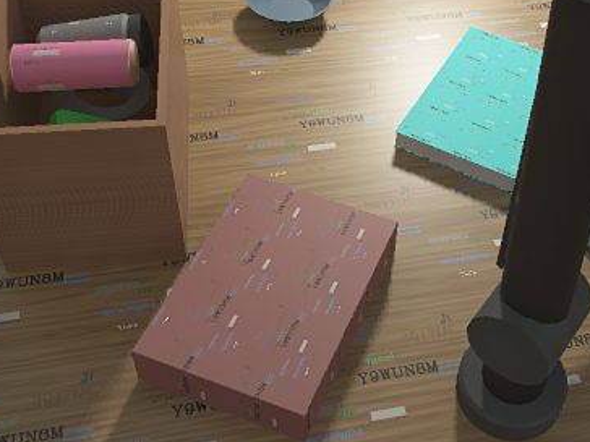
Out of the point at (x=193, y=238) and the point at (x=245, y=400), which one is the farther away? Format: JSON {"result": "point at (x=193, y=238)"}
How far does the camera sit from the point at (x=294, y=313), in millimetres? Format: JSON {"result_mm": 1014}
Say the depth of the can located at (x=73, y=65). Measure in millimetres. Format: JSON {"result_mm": 1067}
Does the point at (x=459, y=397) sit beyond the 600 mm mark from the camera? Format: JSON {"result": true}
